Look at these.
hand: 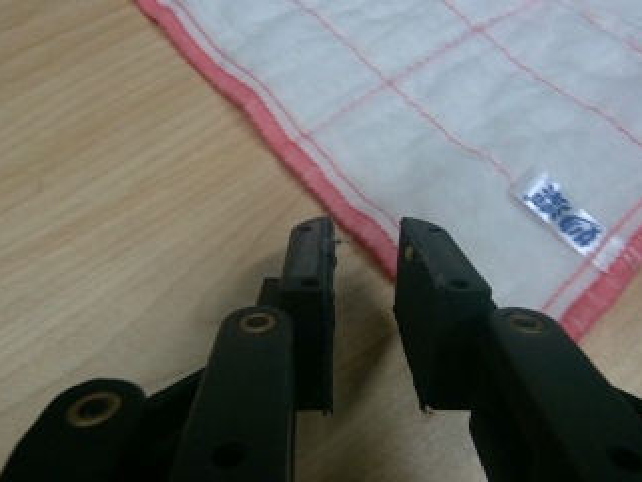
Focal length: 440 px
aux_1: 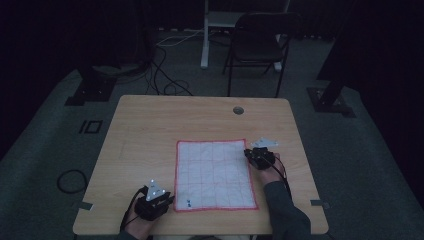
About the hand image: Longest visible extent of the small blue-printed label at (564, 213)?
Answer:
approximately 0.030 m
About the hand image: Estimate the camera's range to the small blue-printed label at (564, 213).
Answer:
approximately 0.133 m
